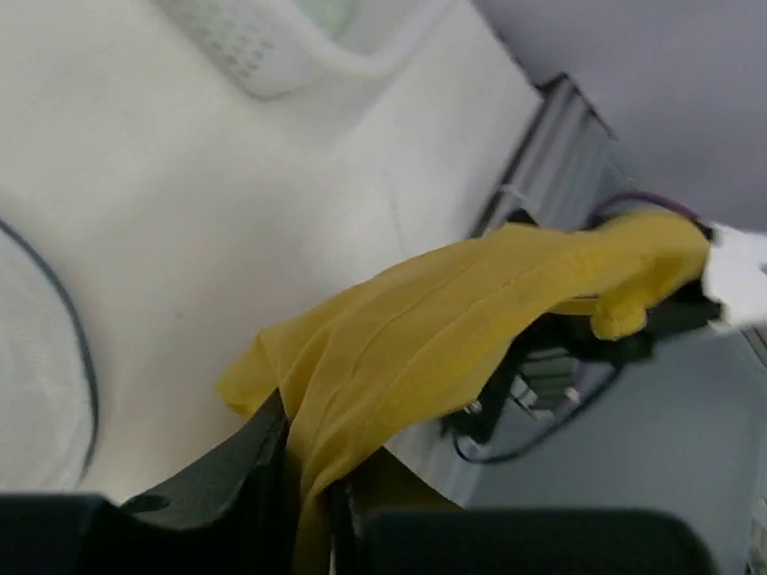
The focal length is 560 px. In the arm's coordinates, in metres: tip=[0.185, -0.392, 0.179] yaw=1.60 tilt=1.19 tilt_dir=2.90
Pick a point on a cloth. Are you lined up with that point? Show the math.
Cloth: at (393, 354)
Going straight down, the gripper lands at: (310, 399)
Error right in the image ≈ -0.013 m (measured parallel to the ground, though from here the point appears right of the landing spot)
Error up in the image ≈ 0.003 m
Image right, in the arm's axes = (cos(yaw), sin(yaw)) = (cos(1.60), sin(1.60)) = (-0.029, 1.000)
Image up, in the arm's axes = (-sin(yaw), cos(yaw)) = (-1.000, -0.029)
Move = error right × image right + error up × image up = -0.013 × (-0.029, 1.000) + 0.003 × (-1.000, -0.029) = (-0.003, -0.013) m
Target = tip + move = (0.185, -0.392) + (-0.003, -0.013) = (0.182, -0.405) m
Distance to move = √((-0.003)² + (-0.013)²) = 0.013 m
Lined up (within 0.02 m)? 0.013 < 0.02, so yes
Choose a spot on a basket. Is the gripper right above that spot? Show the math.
Basket: at (254, 33)
Going straight down, the gripper lands at: (310, 399)
Error right in the image ≈ 0.020 m (measured parallel to the ground, though from here the point appears left of the landing spot)
Error up in the image ≈ 0.199 m
Image right, in the arm's axes = (cos(yaw), sin(yaw)) = (cos(1.60), sin(1.60)) = (-0.029, 1.000)
Image up, in the arm's axes = (-sin(yaw), cos(yaw)) = (-1.000, -0.029)
Move = error right × image right + error up × image up = 0.020 × (-0.029, 1.000) + 0.199 × (-1.000, -0.029) = (-0.200, 0.014) m
Target = tip + move = (0.185, -0.392) + (-0.200, 0.014) = (-0.015, -0.378) m
Distance to move = √((-0.200)² + 0.014²) = 0.200 m
Lined up (within 0.02 m)? 0.200 ≥ 0.02, so no
